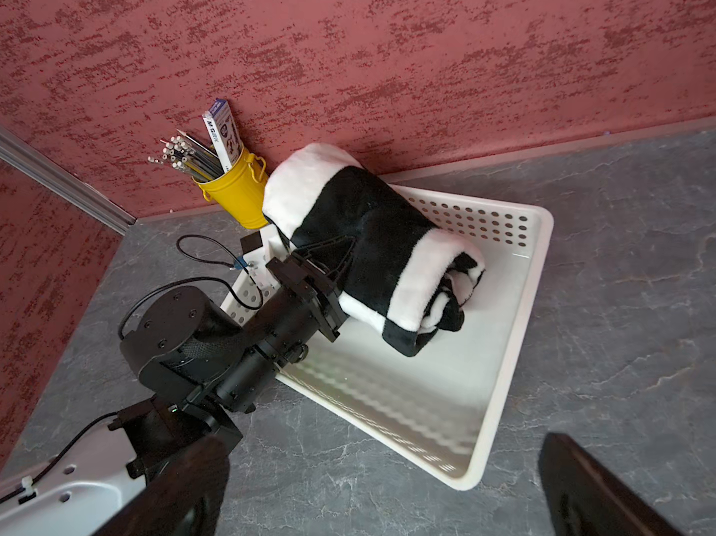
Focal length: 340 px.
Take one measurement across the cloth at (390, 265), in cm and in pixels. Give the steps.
True size ≈ 26.5 cm
Endpoints: (269, 178), (463, 317)
Size in the image = √((463 - 269)² + (317 - 178)²) = 239 px
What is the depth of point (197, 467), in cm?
8.4
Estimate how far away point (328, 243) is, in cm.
36.0
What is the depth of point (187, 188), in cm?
67.5
